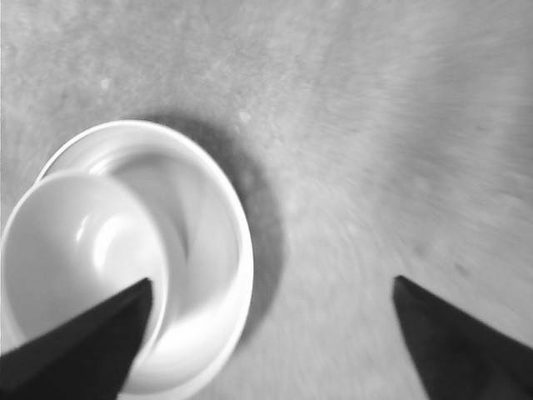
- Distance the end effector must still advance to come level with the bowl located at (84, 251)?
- 14.8 centimetres
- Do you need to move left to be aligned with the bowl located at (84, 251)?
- yes
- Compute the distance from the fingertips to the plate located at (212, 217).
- 14.5 centimetres
